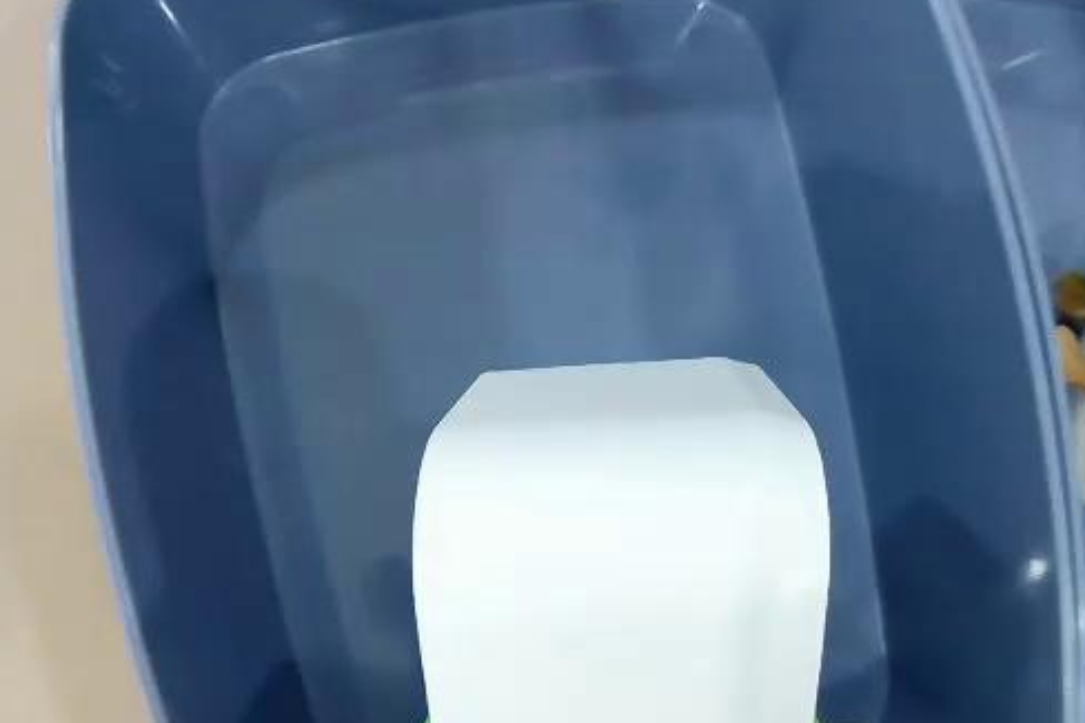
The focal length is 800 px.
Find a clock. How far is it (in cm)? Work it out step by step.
Location: (620, 582)
Endpoints: (421, 669), (818, 663)
Size in pixels = sqrt((818 - 421)^2 + (669 - 663)^2) = 397 px
Real size: about 4.6 cm
Distance = focal length * real size / size in pixels = 800 * 4.6 / 397 = 9.3 cm
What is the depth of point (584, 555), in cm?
8.5
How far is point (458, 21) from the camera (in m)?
0.222
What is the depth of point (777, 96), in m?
0.237
